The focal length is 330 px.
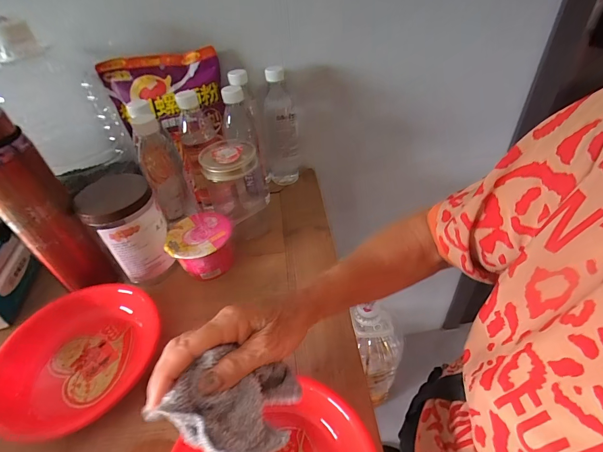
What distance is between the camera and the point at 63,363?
41.4 cm

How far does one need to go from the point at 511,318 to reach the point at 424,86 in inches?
20.06

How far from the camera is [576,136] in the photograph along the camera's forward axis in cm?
21.9

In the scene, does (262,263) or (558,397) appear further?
(262,263)

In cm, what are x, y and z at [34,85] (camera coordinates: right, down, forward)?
(-38.4, -20.3, 47.0)

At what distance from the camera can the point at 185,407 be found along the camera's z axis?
0.223m

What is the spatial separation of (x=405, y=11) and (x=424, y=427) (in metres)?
0.720

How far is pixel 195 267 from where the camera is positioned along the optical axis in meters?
0.484

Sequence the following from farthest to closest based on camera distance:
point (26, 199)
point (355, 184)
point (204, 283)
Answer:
1. point (355, 184)
2. point (204, 283)
3. point (26, 199)

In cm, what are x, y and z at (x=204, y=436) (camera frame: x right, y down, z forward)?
(-6.1, 13.3, 20.6)

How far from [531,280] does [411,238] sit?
12.3 centimetres

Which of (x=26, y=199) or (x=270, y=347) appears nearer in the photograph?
(x=270, y=347)

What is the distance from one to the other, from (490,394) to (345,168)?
546mm

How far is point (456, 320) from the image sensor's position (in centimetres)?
129.7

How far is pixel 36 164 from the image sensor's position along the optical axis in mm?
402

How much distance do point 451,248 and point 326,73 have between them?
0.427m

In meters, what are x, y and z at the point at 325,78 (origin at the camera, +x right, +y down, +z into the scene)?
(0.046, -0.275, 0.610)

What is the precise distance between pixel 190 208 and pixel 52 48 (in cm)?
30.9

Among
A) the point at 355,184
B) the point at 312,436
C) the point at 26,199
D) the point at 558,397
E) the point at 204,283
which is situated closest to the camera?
the point at 558,397

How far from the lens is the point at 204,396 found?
23.3 centimetres

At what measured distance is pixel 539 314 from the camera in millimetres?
247

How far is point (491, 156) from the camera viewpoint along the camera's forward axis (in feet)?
2.639

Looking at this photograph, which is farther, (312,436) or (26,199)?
(26,199)
